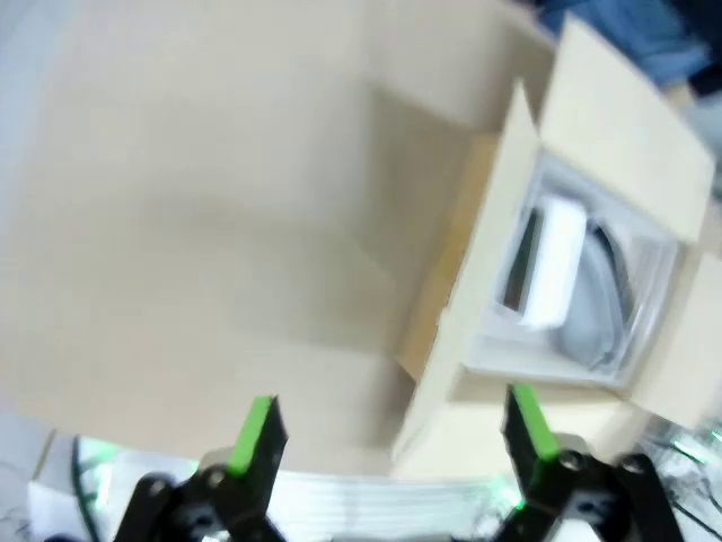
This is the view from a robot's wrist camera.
Measured from the camera, pixel (376, 186) is 15.1 in away.
Between pixel (615, 291) and pixel (372, 26), the lens is nearest to pixel (372, 26).
Between pixel (616, 247) and pixel (546, 241), the one that comes first in depth is pixel (546, 241).
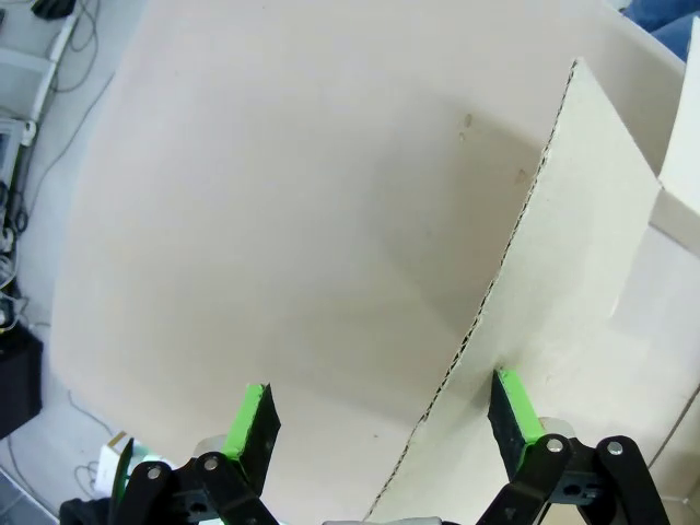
Measured from the camera, pixel (364, 334) is 12.5 in away.
Between pixel (51, 277) and pixel (633, 336), the lens is nearest to pixel (633, 336).
Between pixel (582, 488) and pixel (115, 154), the one that comes first in depth is pixel (582, 488).
